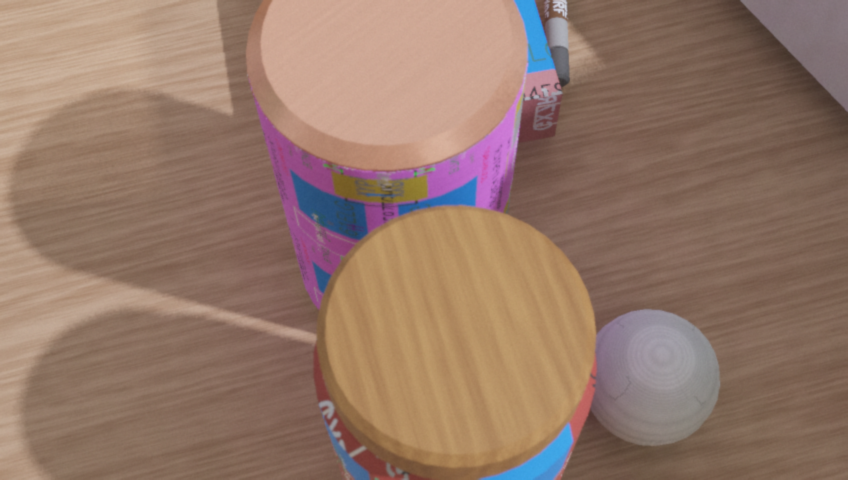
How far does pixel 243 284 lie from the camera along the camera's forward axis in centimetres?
36.2

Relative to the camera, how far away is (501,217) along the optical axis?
0.230 meters

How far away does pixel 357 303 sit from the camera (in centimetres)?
22.2

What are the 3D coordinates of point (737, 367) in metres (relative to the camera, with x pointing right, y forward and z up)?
(0.099, 0.348, -0.040)

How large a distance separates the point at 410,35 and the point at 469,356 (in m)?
0.081

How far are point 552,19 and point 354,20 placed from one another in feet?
0.510

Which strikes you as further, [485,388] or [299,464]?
[299,464]

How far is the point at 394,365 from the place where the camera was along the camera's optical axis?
21.6 centimetres

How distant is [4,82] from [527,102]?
188 mm

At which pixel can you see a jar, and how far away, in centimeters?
(454, 351), 21.8 centimeters

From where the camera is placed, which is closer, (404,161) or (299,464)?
(404,161)

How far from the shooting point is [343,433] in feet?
0.752

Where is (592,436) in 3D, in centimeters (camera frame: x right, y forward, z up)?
(5.2, 33.9, -6.0)

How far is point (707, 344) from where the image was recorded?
31.8cm

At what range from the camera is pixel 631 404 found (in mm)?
309

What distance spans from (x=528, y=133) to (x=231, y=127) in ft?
0.340

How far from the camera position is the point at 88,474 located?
33.5 cm

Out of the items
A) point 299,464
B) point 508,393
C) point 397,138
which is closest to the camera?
point 508,393
